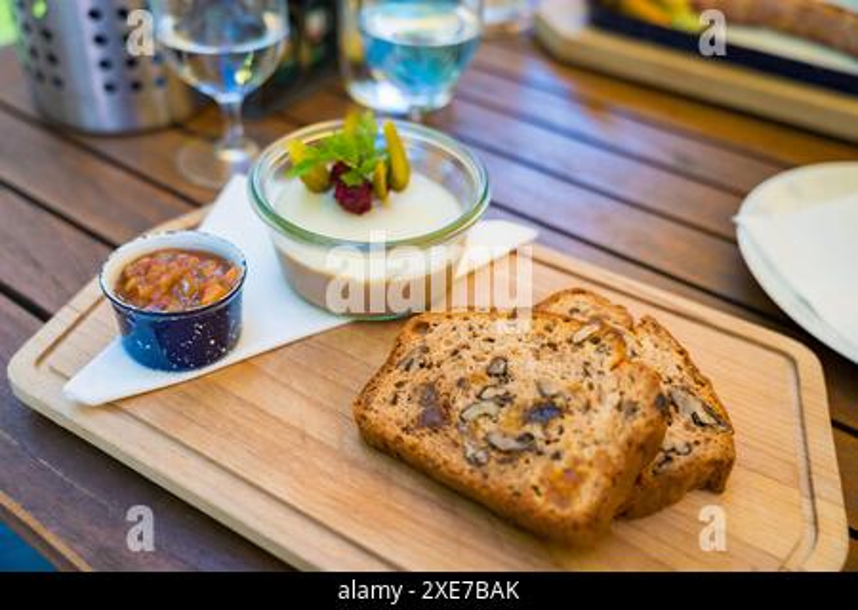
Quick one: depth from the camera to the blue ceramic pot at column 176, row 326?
0.584 m
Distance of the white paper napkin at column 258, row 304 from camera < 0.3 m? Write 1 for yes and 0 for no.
0
